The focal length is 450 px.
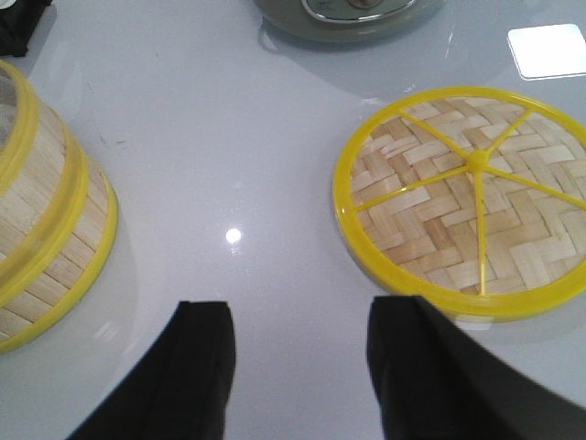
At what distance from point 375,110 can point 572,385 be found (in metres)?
0.282

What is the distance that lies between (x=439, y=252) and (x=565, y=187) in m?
0.110

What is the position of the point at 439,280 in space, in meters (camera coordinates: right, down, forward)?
(0.108, 0.051, 0.325)

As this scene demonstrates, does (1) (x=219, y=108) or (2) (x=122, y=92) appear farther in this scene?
(2) (x=122, y=92)

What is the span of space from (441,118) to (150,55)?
0.352 m

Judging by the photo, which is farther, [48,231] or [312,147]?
[312,147]

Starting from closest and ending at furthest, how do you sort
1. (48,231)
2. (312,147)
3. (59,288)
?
(48,231), (59,288), (312,147)

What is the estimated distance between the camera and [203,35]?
55.4 centimetres

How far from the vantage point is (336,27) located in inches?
18.03

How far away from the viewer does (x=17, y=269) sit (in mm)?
323

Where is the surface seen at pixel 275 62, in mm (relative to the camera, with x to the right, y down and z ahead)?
(-17, -165, 510)

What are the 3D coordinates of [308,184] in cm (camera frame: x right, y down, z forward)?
(1.7, -2.3, 41.4)

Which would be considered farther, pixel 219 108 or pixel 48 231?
pixel 219 108

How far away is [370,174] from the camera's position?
0.379 meters

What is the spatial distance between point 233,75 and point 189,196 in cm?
16.4

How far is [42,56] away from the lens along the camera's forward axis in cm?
57.5

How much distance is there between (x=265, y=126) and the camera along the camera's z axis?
46.0cm

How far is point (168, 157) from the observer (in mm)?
455

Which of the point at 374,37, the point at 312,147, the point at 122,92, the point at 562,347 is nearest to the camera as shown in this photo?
the point at 562,347

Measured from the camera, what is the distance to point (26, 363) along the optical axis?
0.359m

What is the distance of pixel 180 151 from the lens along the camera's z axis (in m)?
0.457

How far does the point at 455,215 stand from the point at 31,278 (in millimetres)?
316

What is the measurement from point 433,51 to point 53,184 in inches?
15.34
